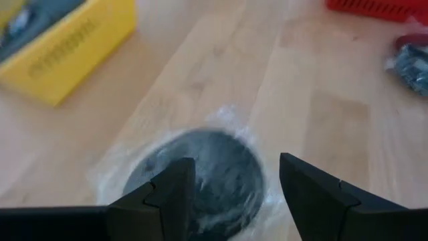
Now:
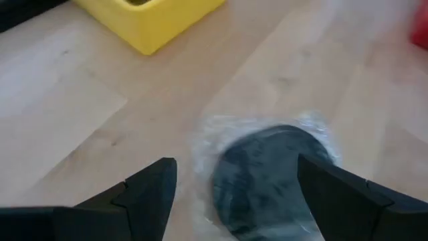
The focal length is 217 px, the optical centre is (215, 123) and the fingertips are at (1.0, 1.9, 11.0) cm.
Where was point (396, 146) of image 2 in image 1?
[323, 113]
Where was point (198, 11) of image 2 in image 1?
[103, 48]
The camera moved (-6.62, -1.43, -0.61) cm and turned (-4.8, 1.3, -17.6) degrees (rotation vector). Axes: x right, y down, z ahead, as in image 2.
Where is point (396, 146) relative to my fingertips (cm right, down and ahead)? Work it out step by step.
Same point in image 1: (323, 113)
Lens distortion: small
Corrected for the turn = (323, 113) rotated by (4.8, -1.3, 17.6) degrees = (318, 127)
Disparity in x = 318 - 396 = -78 px
Pixels from centre = 318 - 215 = 103 px
Depth = (focal length * move right - pixels from centre * move ahead) / disparity = (217 * (-6.62) - 103 * (-0.61)) / (-78) = (-1436.54 - (-62.83)) / (-78) = -1373.71 / (-78) = 17.6 cm
Right of the camera = (x - centre x) * depth / focal length = (396 - 215) * 17.6 / 217 = 14.7 cm
Down from the camera = (y - centre y) * depth / focal length = (146 - 123) * 17.6 / 217 = 1.9 cm
From the fingertips = (right, down, depth) - fingertips = (14.7, 1.9, 17.6) - (1.0, 1.9, 11.0) = (13.7, 0.0, 6.6) cm
Between the fingers? no
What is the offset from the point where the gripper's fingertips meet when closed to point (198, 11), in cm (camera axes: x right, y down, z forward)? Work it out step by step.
Same point in image 1: (103, 48)
Lens distortion: small
Corrected for the turn = (103, 48) rotated by (4.8, -1.3, 17.6) degrees = (124, -7)
Disparity in x = 124 - 198 = -74 px
Pixels from centre = 124 - 215 = -91 px
Depth = (focal length * move right - pixels from centre * move ahead) / disparity = (217 * (-6.62) - (-91) * (-0.61)) / (-74) = (-1436.54 - 55.51) / (-74) = -1492.05 / (-74) = 20.2 cm
Right of the camera = (x - centre x) * depth / focal length = (198 - 215) * 20.2 / 217 = -1.6 cm
Down from the camera = (y - centre y) * depth / focal length = (11 - 123) * 20.2 / 217 = -10.4 cm
From the fingertips = (right, down, depth) - fingertips = (-1.6, -10.4, 20.2) - (1.0, 1.9, 11.0) = (-2.6, -12.3, 9.2) cm
Between the fingers? no
